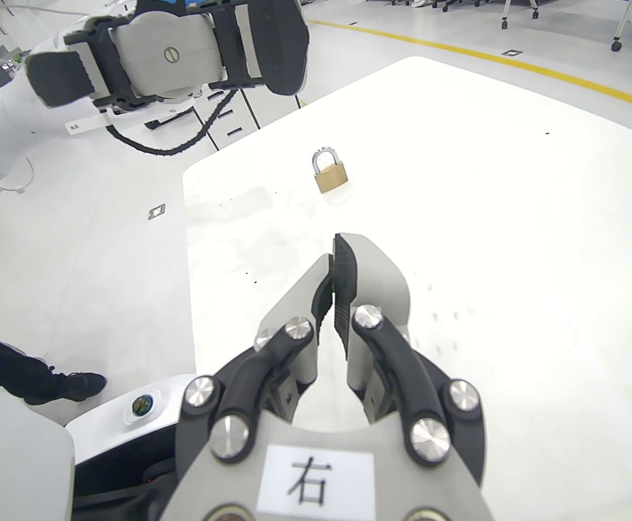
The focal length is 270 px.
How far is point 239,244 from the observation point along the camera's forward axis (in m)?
0.394

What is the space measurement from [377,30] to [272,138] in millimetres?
3800

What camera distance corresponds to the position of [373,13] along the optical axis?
3.714m

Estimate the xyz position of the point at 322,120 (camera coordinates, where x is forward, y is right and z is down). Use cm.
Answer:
(53.3, 1.8, -28.5)

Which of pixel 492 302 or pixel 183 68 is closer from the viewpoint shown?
pixel 183 68

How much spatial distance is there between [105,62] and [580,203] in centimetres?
40.4

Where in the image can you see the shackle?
(324, 155)

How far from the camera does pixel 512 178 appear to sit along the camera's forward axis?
29.4 cm

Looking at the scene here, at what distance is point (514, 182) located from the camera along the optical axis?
0.954ft

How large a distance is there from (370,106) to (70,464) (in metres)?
0.708

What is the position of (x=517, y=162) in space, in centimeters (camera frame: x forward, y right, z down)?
(30.6, 24.3, -11.9)

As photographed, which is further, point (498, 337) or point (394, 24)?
point (394, 24)

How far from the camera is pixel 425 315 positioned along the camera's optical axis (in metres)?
0.241

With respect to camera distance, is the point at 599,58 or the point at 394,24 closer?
the point at 599,58

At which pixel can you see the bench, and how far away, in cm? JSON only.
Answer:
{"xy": [465, 205], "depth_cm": 29.5}

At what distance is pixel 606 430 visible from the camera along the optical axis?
155 mm

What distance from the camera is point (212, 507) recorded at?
1.90 inches

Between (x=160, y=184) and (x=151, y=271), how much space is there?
1083 mm

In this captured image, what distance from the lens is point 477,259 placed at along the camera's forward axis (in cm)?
25.4
